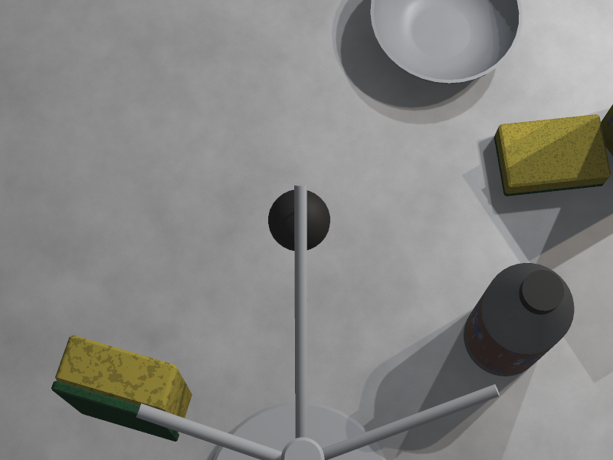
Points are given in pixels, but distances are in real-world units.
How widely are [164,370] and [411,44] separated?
0.47 meters

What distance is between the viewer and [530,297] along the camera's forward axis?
2.793ft

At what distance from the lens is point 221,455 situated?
96.9 cm

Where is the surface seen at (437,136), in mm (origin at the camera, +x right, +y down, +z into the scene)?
(116, -84, 1065)

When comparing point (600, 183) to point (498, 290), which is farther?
point (600, 183)

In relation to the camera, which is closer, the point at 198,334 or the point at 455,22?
the point at 198,334

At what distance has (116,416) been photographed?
0.78 meters

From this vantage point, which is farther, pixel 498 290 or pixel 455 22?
pixel 455 22

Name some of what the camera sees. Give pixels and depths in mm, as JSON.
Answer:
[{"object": "bowl", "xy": [447, 36], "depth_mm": 1088}, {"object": "bottle", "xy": [518, 319], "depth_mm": 876}]

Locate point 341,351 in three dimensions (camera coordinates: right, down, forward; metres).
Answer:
(0.029, 0.102, 1.009)

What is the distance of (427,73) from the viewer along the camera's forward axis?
41.97 inches

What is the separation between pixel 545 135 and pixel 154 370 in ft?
1.50

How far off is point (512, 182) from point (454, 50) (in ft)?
0.47

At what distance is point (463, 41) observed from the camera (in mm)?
1087

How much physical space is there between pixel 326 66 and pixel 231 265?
8.03 inches

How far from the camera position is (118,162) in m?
1.05

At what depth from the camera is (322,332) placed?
3.324ft

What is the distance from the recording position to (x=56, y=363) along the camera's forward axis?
1003 millimetres
